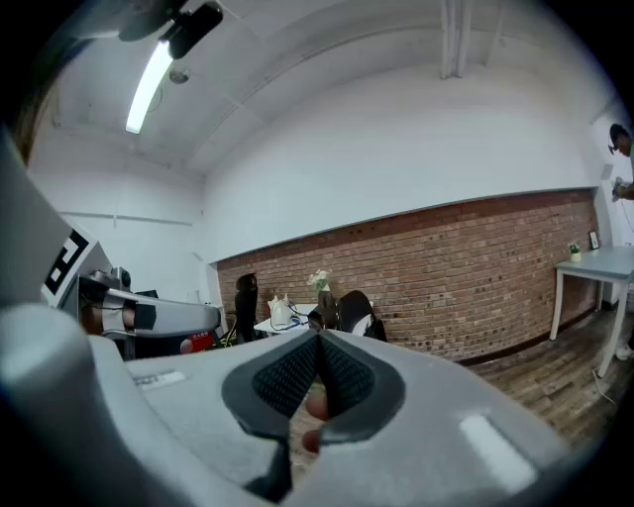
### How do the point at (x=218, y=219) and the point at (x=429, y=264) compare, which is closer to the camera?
The point at (x=429, y=264).

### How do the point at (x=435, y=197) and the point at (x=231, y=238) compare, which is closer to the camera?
The point at (x=435, y=197).

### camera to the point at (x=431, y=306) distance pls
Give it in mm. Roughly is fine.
Around 999mm.

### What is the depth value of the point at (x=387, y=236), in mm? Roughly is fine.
Around 1157mm.

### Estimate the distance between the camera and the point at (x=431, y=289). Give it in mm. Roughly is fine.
Around 1006mm.

